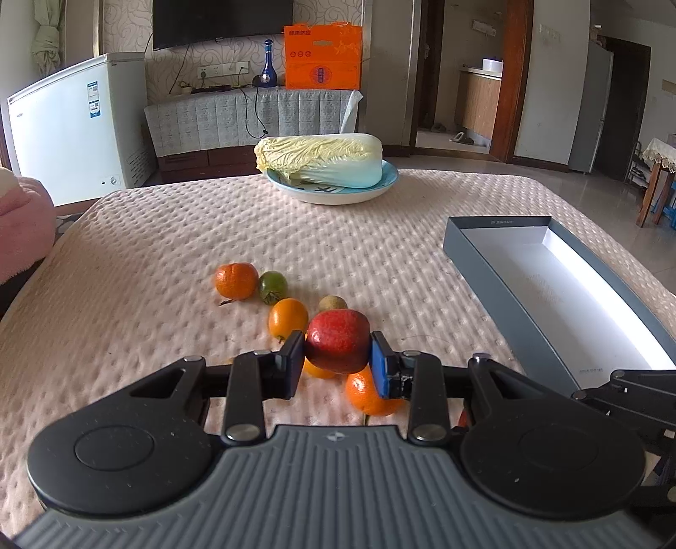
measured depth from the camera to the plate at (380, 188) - 16.5 inches
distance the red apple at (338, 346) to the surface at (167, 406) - 3.2 inches
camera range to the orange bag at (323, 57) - 54.7 inches
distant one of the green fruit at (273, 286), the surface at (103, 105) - the surface at (103, 105)
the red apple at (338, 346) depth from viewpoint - 5.2 inches
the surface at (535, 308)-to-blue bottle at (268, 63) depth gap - 51.8 inches
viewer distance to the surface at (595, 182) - 96.3 inches
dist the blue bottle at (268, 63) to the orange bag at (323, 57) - 16.2 inches
